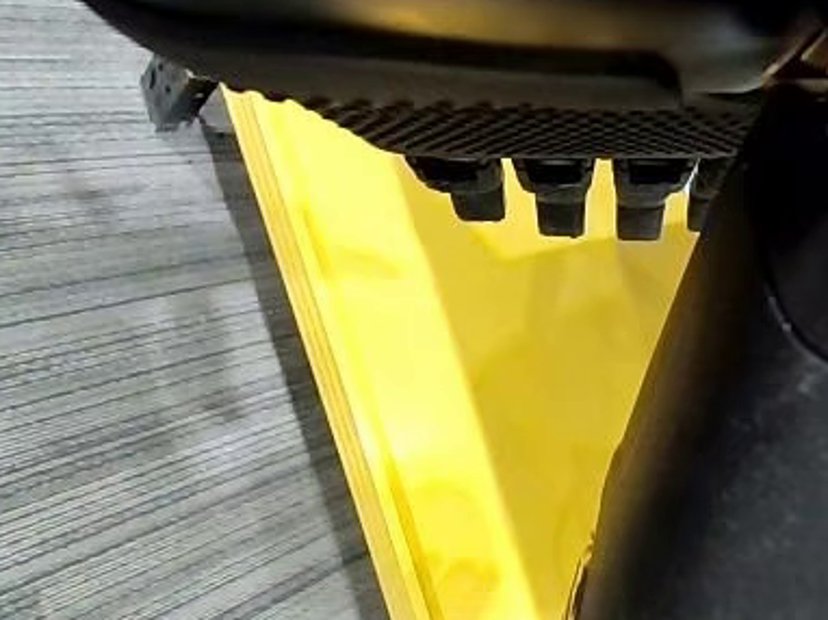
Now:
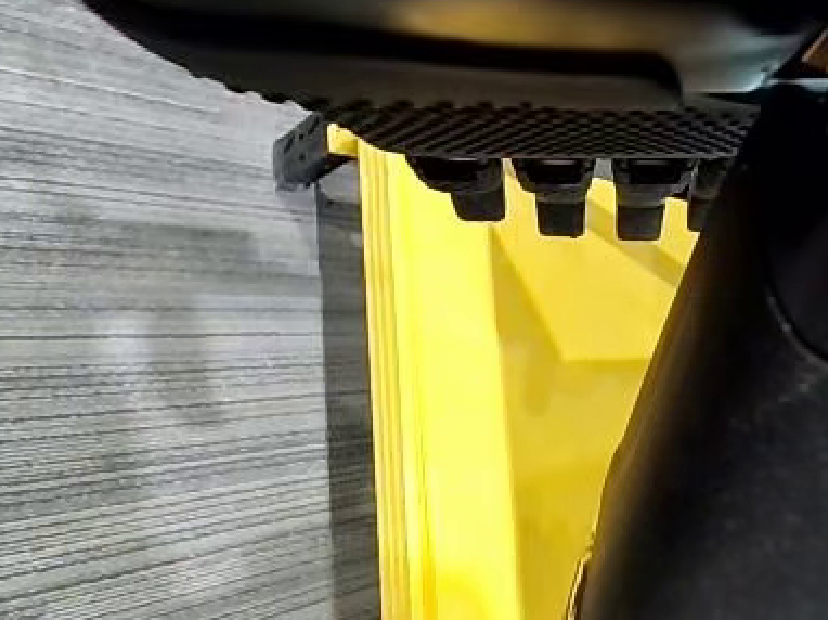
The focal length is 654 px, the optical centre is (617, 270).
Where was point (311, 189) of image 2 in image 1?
[195, 125]
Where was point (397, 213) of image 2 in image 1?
[279, 134]
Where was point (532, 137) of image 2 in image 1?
on the gripper
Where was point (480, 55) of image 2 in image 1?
on the gripper
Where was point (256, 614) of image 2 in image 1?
[258, 560]
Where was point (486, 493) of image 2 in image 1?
[450, 406]
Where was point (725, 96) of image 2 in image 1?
on the gripper
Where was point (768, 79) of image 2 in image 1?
on the gripper
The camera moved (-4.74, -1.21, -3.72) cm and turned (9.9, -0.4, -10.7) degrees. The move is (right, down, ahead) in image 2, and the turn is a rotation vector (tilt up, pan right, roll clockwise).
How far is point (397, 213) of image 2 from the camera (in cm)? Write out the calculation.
In image 1: (279, 134)
Lens distortion: small
With the camera's turn undone = (279, 134) rotated by (-9.9, 0.4, 10.7) degrees = (314, 191)
Parallax in x = 314 − 397 = -83 px
Pixels from centre = 314 − 617 = -303 px
Depth = (focal length × move right − pixels from centre × move ahead) / parallax = (654 × (-4.74) − (-303) × (-3.72)) / (-83) = (-3099.96 − 1127.16) / (-83) = -4227.12 / (-83) = 50.9 cm
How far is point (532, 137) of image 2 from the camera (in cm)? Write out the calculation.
In image 1: it moves with the camera, so can't triangulate
Depth by eye ≈ 9.8 cm
